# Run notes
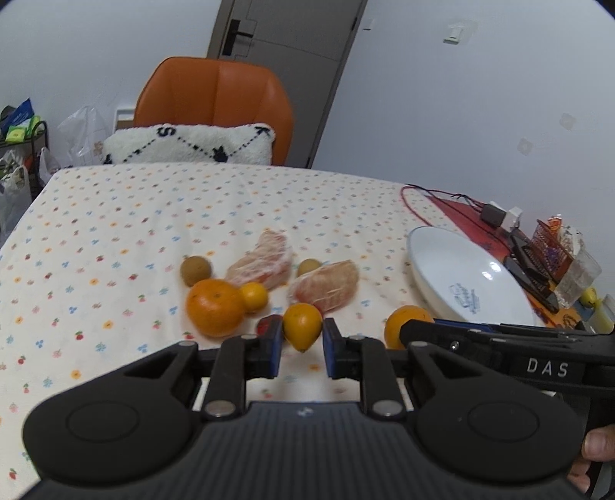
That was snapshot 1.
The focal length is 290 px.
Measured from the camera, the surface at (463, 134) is 94.6 cm away.
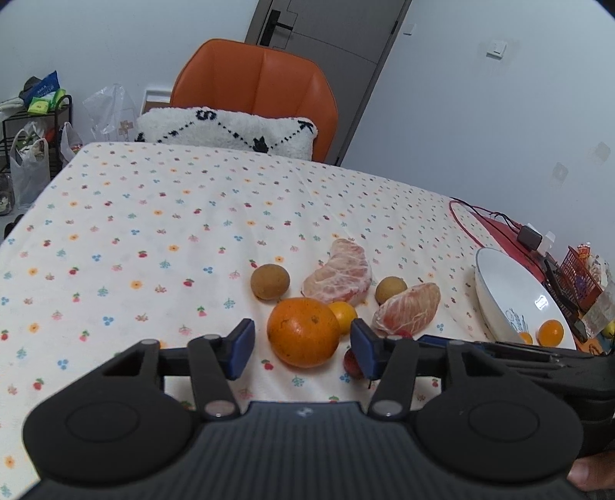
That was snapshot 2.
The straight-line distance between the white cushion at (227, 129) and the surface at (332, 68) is 129.4 cm.
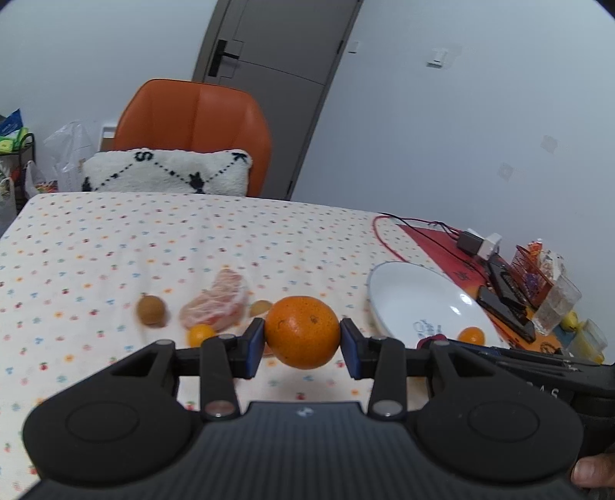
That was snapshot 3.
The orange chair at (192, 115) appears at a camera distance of 74.1 cm.
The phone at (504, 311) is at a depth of 44.5 cm.
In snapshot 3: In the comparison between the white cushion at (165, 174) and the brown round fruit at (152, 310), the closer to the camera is the brown round fruit.
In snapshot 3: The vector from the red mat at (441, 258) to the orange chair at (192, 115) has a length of 78.4 cm.
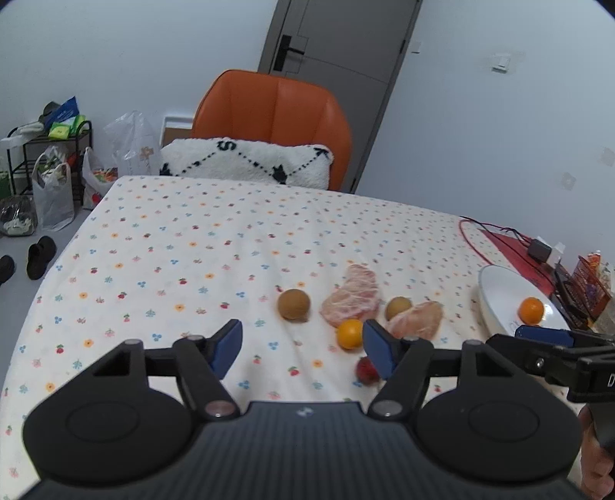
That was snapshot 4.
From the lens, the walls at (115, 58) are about 108.0 cm away.
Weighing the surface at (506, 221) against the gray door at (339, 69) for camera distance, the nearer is the surface at (506, 221).
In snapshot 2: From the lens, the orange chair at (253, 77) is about 68.8 cm away.
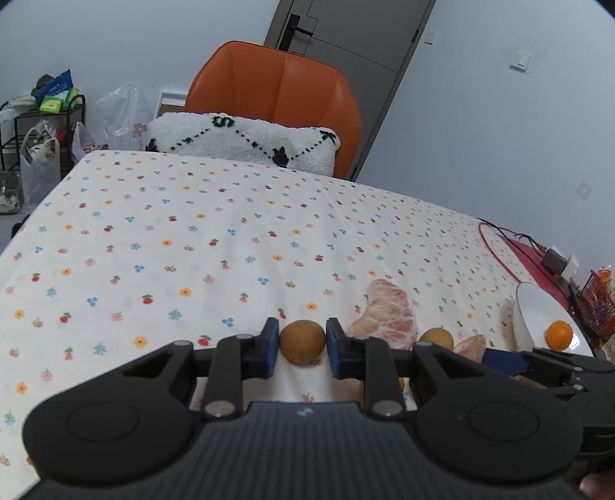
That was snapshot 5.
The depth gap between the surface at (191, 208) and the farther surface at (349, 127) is 48.2 cm.
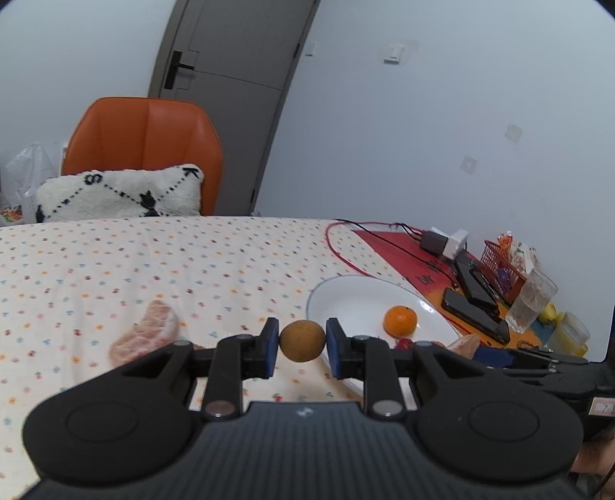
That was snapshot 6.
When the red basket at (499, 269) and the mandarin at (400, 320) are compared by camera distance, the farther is the red basket.
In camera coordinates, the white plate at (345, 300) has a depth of 35.0 cm.
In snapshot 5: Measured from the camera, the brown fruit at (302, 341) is 15.2 cm away.
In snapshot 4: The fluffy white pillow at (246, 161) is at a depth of 67.4 cm.
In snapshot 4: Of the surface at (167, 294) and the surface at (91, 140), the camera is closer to the surface at (167, 294).
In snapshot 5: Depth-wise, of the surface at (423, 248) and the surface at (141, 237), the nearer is the surface at (141, 237).
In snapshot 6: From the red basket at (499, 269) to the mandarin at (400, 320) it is 50.3 cm.
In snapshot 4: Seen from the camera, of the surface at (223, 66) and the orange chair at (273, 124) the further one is the surface at (223, 66).
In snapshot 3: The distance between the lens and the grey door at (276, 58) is 145.0 cm.
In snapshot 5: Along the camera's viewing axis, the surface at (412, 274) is 27.5 cm out.
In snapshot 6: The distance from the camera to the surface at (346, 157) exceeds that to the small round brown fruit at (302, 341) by 115.8 cm.
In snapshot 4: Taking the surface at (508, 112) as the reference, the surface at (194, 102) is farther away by 57.3 cm.
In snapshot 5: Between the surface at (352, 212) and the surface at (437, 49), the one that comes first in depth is the surface at (352, 212).
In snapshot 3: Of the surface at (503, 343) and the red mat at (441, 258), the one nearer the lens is the surface at (503, 343).
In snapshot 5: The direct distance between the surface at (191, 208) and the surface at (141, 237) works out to 5.9 cm.
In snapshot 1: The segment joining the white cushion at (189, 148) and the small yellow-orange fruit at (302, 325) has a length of 64.6 cm.
